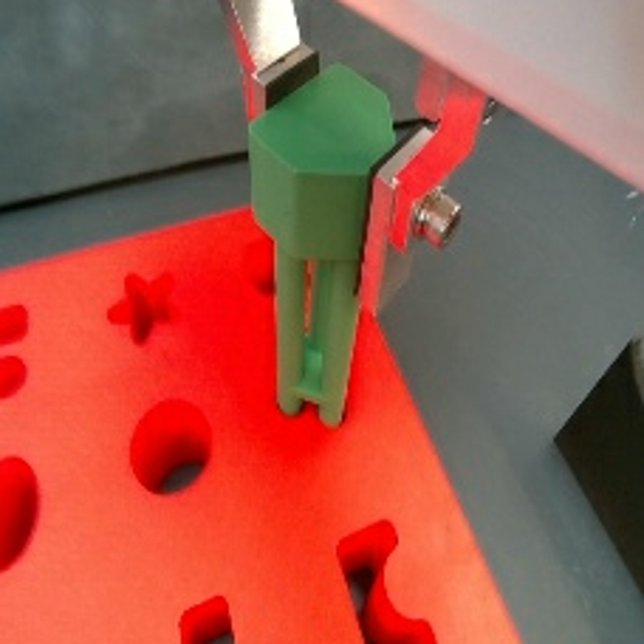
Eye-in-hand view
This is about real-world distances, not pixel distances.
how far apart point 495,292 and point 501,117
0.190 m
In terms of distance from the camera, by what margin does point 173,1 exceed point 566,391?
0.051 m
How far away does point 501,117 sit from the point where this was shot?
0.447 m
